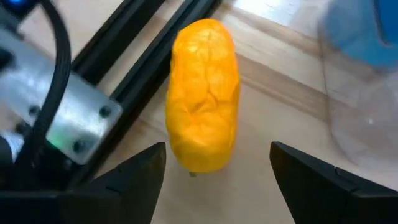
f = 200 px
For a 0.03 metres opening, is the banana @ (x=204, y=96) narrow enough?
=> no
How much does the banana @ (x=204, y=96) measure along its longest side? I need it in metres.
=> roughly 0.103 metres
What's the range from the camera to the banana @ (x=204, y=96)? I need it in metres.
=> roughly 0.116 metres
